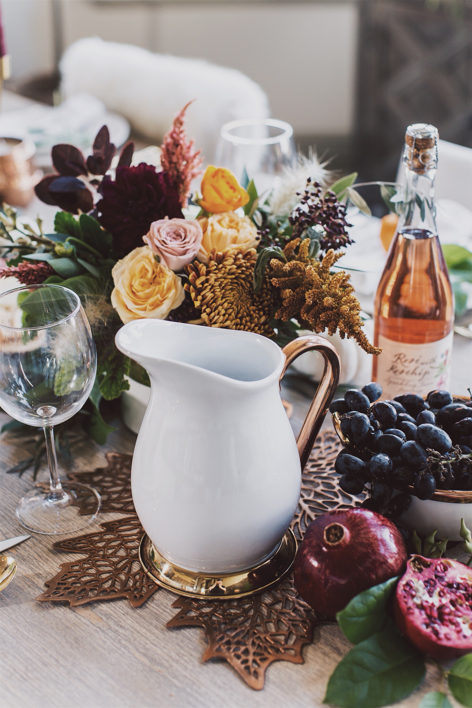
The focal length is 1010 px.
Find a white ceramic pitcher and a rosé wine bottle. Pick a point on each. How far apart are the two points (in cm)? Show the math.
White ceramic pitcher: at (219, 443), depth ≈ 76.6 cm
Rosé wine bottle: at (414, 285), depth ≈ 103.9 cm
Offset in the image plane ≈ 24.0 cm
Depth offset = 103.9 - 76.6 = 27.3 cm
Total distance = √(offset in the image plane² + depth offset²) = √(24.0² + 27.3²) = 36.3 cm
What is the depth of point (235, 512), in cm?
77.9
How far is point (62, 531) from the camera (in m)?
0.90
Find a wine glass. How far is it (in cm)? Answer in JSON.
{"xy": [257, 150], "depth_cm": 120.3}
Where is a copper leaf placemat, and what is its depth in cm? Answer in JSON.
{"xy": [217, 618], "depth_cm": 79.5}
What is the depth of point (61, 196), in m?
1.02
